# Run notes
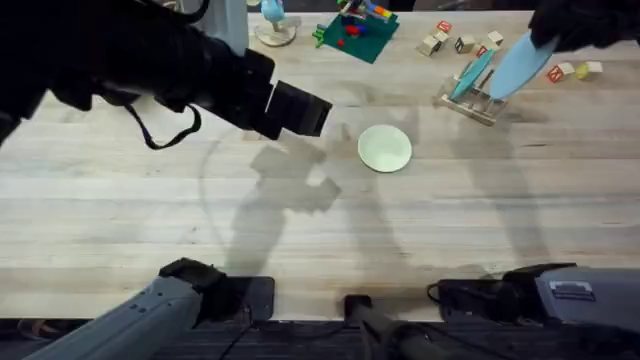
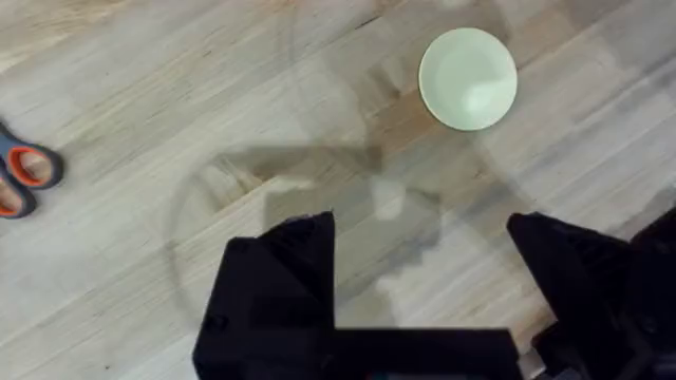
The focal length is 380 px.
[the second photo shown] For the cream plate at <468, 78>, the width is 11.5 centimetres.
